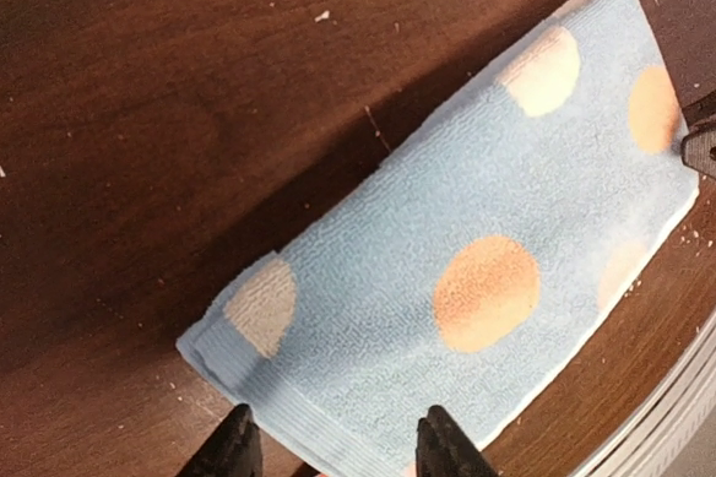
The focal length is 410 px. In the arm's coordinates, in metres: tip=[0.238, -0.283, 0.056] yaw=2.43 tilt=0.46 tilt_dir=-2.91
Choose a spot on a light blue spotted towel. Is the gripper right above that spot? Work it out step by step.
Light blue spotted towel: pixel (461, 276)
Where the gripper would land: (308, 371)
Gap right in the picture: about 0.055 m
Gap up in the picture: about 0.029 m
Picture right, in the arm's axes = (cos(yaw), sin(yaw)) = (cos(2.43), sin(2.43)) = (-0.757, 0.653)
Picture up, in the arm's axes = (-sin(yaw), cos(yaw)) = (-0.653, -0.757)
Move = gap right * picture right + gap up * picture up = 0.055 * (-0.757, 0.653) + 0.029 * (-0.653, -0.757) = (-0.061, 0.014) m
Target = tip + move = (0.238, -0.283) + (-0.061, 0.014) = (0.177, -0.269) m
Length of the move = sqrt((-0.061)^2 + 0.014^2) = 0.063 m
Lined up (within 0.02 m)? 0.063 >= 0.02, so no
